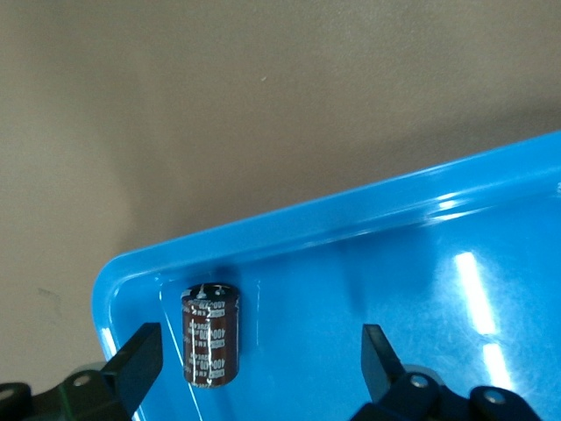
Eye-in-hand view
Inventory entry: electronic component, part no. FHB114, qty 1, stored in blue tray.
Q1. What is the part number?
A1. FHB114

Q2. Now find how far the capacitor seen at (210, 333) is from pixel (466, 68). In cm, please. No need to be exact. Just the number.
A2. 17

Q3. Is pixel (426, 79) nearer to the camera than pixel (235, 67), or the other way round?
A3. pixel (426, 79)

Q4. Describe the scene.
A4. A shiny blue plastic tray sits on a plain brownish-grey surface. A small dark brown cylinder with white printing is inside it, near the left end. Two black gripper fingers reach in from the bottom edge.

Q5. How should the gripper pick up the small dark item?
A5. Gently, by its sides

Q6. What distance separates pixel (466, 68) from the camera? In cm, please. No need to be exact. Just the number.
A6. 14

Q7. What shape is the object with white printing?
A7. A cylinder

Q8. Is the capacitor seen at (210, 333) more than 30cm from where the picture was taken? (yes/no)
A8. no

